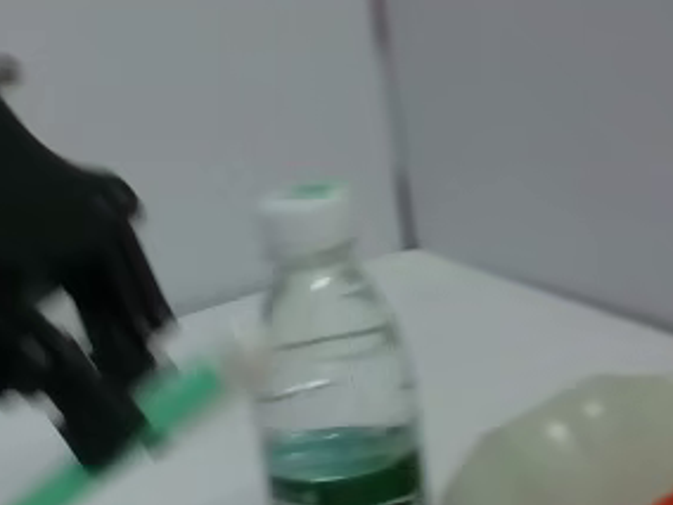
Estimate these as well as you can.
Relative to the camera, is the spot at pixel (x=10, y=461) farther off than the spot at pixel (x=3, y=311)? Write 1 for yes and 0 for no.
1
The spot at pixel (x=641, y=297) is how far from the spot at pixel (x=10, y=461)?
366 millimeters
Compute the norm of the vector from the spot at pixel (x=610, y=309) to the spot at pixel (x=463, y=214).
149 millimeters
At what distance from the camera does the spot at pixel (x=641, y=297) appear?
831 millimeters
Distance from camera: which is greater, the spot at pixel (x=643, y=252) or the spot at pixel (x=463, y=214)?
the spot at pixel (x=463, y=214)
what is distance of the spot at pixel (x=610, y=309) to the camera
862 millimeters
